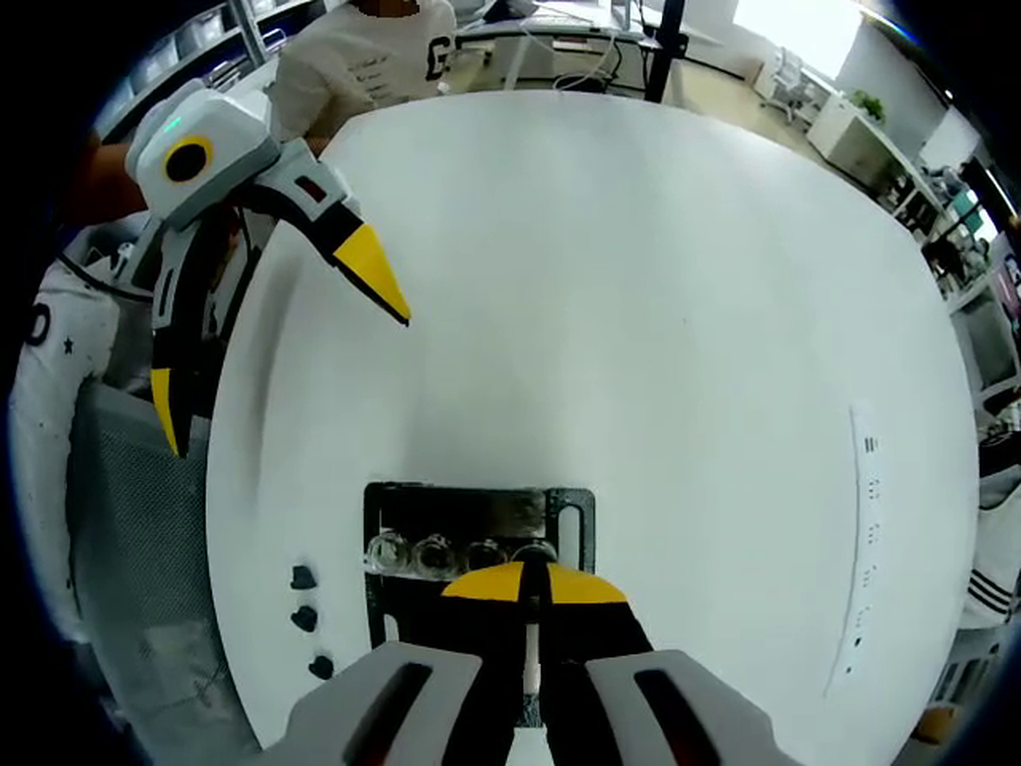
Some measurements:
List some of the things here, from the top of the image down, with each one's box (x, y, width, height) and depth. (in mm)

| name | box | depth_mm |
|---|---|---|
| clear glass jar | [365, 530, 47, 44] | 139 |
| clear glass jar | [412, 535, 47, 46] | 137 |
| clear glass jar | [463, 539, 44, 32] | 139 |
| small black cap | [290, 565, 27, 25] | 168 |
| small black cap | [290, 606, 27, 26] | 161 |

